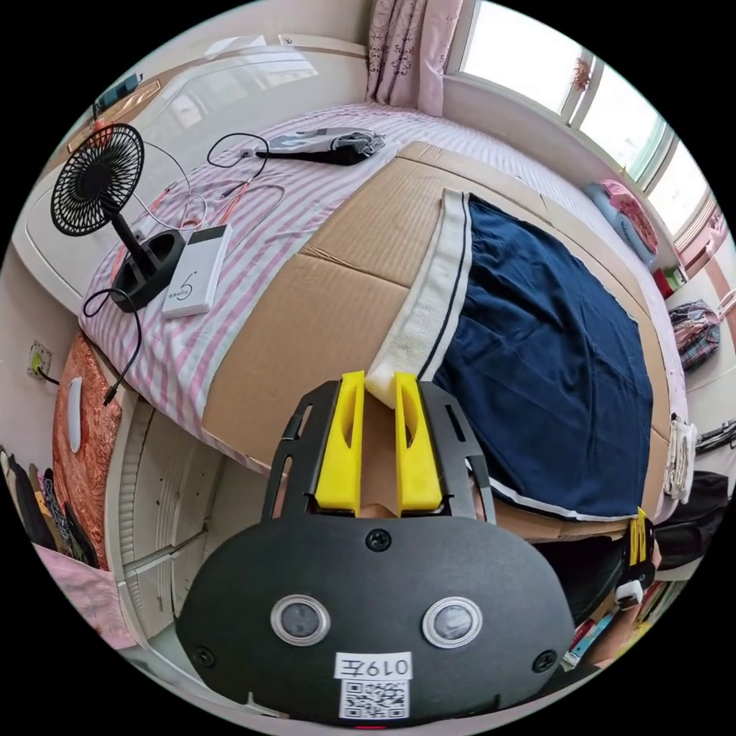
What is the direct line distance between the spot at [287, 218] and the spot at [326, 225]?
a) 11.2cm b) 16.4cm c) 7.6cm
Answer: b
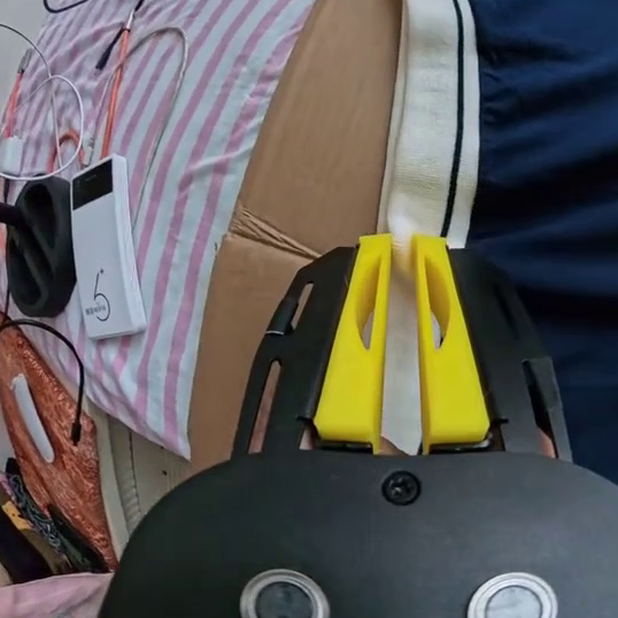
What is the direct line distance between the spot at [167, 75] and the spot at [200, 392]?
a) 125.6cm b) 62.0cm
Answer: b
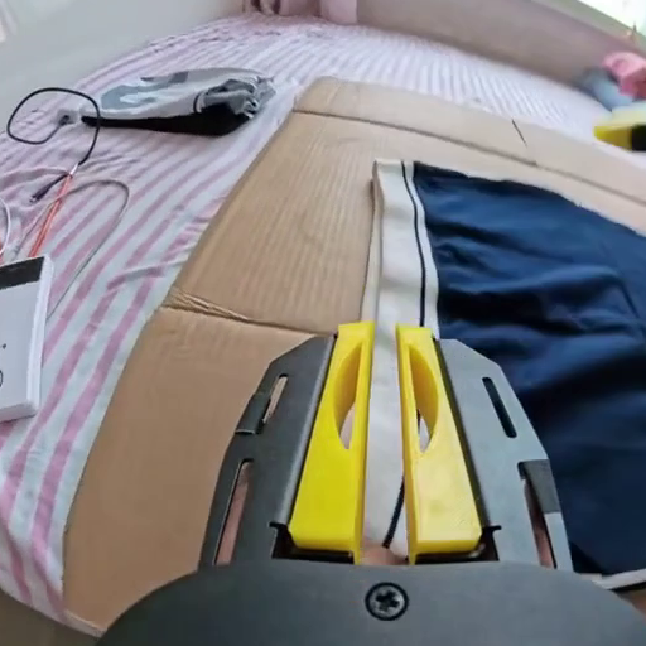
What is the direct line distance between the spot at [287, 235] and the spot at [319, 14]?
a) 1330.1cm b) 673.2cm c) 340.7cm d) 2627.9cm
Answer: c
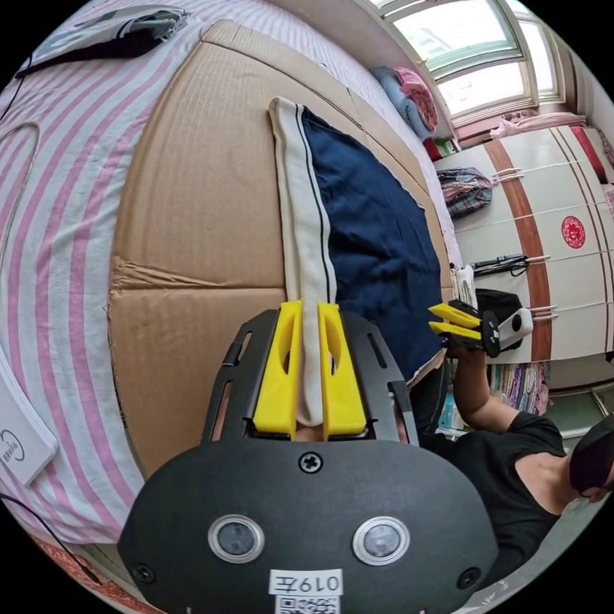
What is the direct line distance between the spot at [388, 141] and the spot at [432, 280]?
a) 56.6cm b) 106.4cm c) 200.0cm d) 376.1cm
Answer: b
